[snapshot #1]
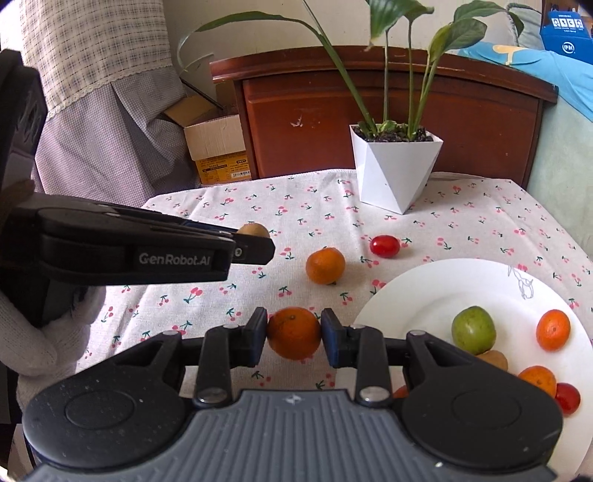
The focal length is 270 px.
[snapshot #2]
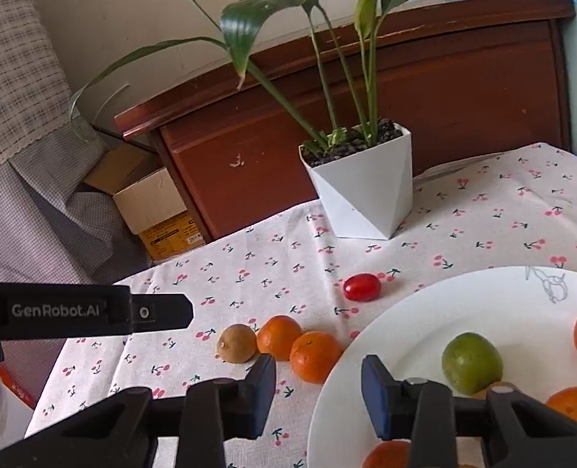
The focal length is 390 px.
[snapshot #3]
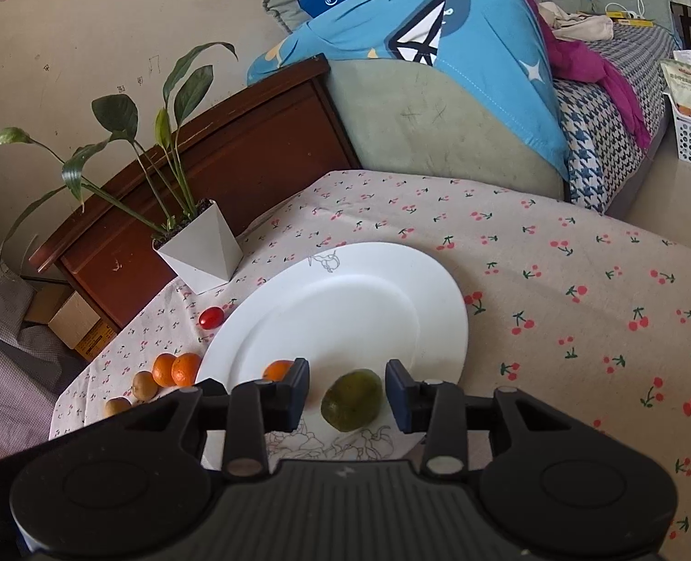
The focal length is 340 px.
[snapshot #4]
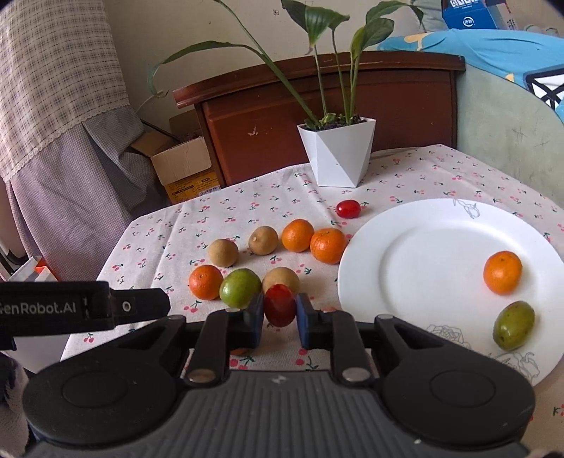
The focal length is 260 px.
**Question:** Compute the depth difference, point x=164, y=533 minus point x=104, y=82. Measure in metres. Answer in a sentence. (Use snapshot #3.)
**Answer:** Depth difference is -0.513m.

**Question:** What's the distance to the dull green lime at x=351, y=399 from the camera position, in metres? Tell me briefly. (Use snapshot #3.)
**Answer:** Somewhere near 0.162m.

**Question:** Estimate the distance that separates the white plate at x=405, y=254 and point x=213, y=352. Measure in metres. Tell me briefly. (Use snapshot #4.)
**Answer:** Around 0.184m.

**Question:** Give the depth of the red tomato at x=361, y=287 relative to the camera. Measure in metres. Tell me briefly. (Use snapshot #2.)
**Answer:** Roughly 0.271m from the viewpoint.

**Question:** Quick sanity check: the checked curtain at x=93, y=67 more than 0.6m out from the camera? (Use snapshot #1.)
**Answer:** Nope

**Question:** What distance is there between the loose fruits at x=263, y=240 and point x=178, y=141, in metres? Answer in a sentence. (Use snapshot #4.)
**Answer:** The distance is about 0.638m.

